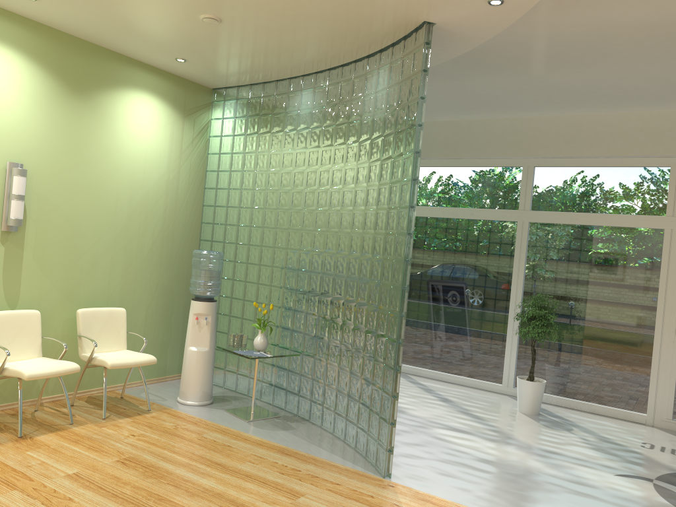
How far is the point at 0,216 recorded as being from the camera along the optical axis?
16.1ft

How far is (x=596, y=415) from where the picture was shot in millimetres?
6758

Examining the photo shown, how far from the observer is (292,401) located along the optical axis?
18.8ft

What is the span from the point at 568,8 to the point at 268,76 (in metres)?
3.02

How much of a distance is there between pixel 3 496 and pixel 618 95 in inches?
250

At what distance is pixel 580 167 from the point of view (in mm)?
7066

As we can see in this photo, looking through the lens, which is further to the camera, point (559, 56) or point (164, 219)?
point (164, 219)

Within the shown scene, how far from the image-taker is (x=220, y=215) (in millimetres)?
6612

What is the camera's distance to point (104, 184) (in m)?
5.69

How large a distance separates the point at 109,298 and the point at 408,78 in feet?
11.8

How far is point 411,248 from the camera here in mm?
4286

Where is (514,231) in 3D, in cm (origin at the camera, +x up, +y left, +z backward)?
(28, -225, -747)

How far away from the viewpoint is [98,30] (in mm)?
5107

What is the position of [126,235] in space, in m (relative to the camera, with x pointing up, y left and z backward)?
(0.18, 2.15, -5.94)

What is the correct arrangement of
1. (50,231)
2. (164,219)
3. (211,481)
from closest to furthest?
(211,481) < (50,231) < (164,219)

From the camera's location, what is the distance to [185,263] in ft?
21.8

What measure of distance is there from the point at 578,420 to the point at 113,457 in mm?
4832

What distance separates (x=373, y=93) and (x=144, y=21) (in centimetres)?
197

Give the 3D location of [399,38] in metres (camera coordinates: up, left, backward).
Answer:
(1.70, -0.49, -4.64)

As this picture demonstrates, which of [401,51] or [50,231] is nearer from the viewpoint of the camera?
[401,51]

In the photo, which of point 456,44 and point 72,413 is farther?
point 72,413

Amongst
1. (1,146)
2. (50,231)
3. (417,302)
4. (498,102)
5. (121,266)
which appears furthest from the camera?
(417,302)

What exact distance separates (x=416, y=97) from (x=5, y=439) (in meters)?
3.97
